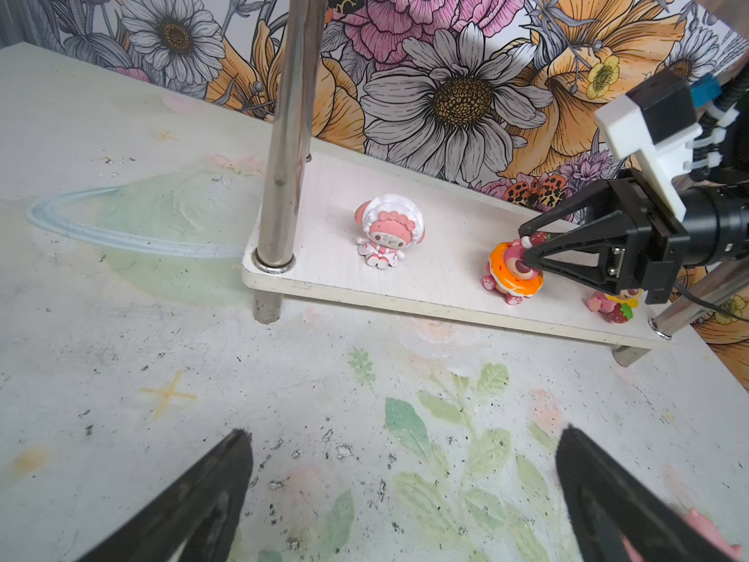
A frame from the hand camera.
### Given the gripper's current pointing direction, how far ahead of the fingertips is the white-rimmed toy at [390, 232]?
17.5cm.

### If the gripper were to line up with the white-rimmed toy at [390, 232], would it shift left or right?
Left.

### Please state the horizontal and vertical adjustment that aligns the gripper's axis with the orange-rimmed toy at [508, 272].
Right: 9.9cm, down: 4.8cm.

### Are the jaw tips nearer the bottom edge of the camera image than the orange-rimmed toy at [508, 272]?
Yes.

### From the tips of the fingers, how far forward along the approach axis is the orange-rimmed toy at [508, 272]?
20.2cm.

